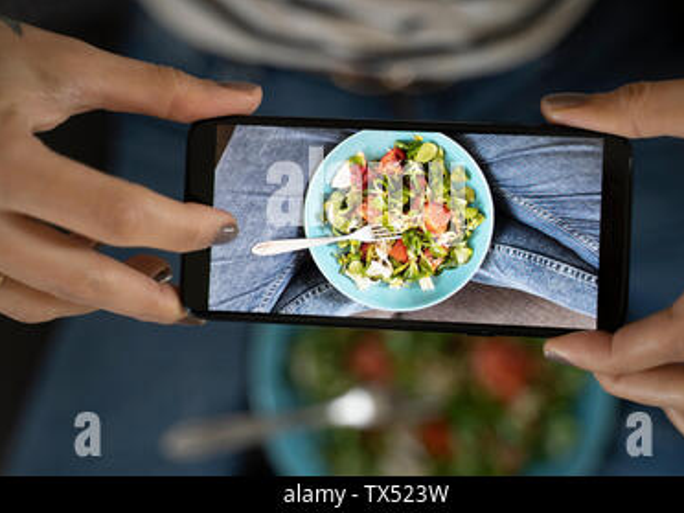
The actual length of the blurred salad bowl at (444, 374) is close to 20.3 cm.
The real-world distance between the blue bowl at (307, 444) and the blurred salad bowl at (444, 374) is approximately 8.5 cm.
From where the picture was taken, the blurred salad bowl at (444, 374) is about 50.2 cm away.
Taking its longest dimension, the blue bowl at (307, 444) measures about 19.1 cm.
